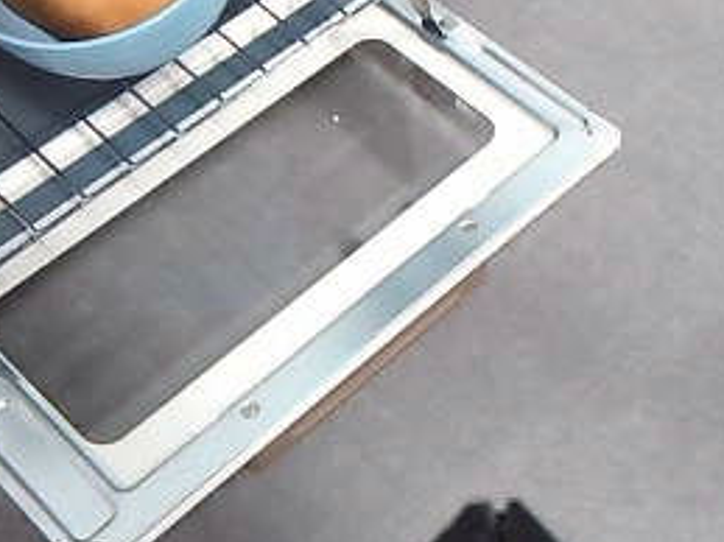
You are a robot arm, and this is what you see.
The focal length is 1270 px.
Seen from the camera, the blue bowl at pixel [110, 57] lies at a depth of 52.7 centimeters.
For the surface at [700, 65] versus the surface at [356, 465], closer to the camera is the surface at [356, 465].
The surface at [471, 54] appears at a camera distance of 59.7 centimeters.
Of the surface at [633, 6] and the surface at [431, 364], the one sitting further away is the surface at [633, 6].
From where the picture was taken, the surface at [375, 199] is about 60.6 centimeters away.
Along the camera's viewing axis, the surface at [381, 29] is 61.7 centimeters out.
